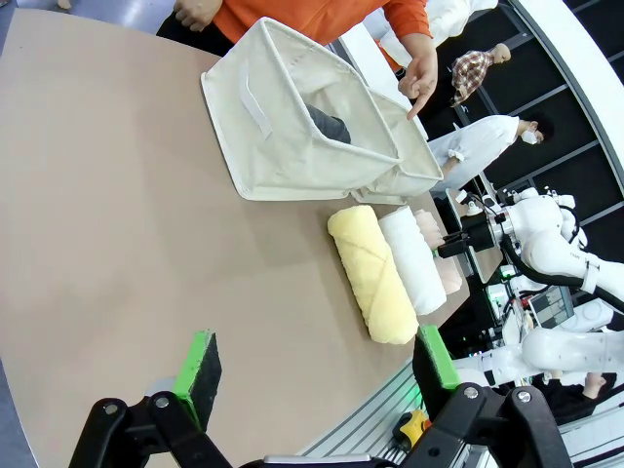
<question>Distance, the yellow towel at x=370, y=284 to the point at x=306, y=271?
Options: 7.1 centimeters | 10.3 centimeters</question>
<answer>10.3 centimeters</answer>
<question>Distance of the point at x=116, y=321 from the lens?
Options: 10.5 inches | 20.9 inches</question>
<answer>10.5 inches</answer>
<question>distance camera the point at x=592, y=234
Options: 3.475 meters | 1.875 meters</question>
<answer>3.475 meters</answer>
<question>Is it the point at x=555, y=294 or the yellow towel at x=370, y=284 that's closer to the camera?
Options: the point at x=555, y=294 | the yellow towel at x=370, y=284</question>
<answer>the yellow towel at x=370, y=284</answer>
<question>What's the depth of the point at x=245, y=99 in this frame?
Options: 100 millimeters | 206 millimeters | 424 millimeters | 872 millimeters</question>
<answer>424 millimeters</answer>
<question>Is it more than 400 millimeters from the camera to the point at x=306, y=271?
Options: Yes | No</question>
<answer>Yes</answer>
